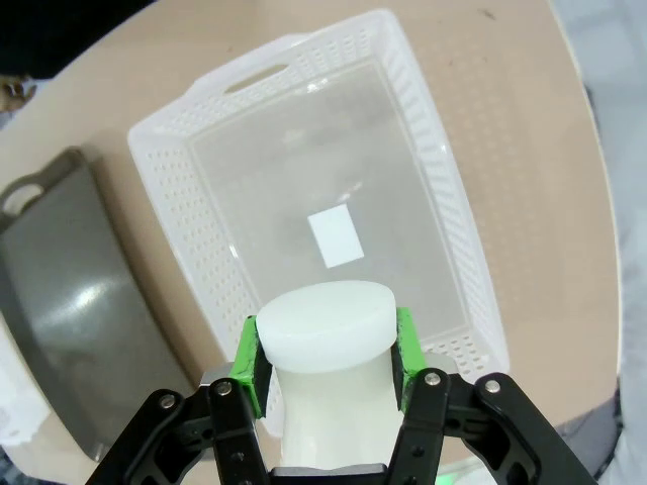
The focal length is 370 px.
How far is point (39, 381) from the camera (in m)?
0.392
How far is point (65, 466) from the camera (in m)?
0.483
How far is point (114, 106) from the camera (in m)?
0.310
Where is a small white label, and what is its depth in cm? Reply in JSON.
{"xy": [335, 235], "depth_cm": 32.2}
